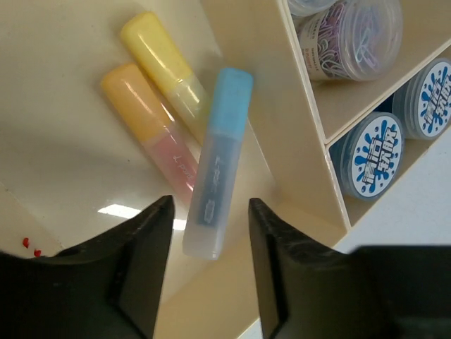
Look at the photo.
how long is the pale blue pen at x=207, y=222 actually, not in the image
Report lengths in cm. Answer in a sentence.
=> Tip to tip, the pale blue pen at x=207, y=222 measures about 11.4 centimetres.
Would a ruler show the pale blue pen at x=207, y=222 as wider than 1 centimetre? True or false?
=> True
